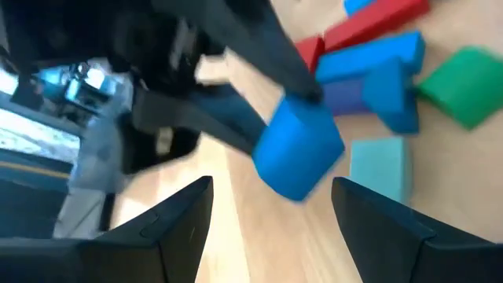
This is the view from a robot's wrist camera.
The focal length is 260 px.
To tow the green cylinder block @ (461, 87) further from the centre of the photo, which side of it should the rope be tied to, left or right?

Right.

If you listed the objects in the order a Hebrew reader scans a line, which comes first, the blue block @ (299, 148) or the green cylinder block @ (461, 87)?

The green cylinder block.

If you scatter-plot the objects' pixel coordinates on matplotlib's default y-up axes without inverting them, which of the green cylinder block @ (461, 87) or the blue block @ (299, 148) is plotted lower?

The green cylinder block.

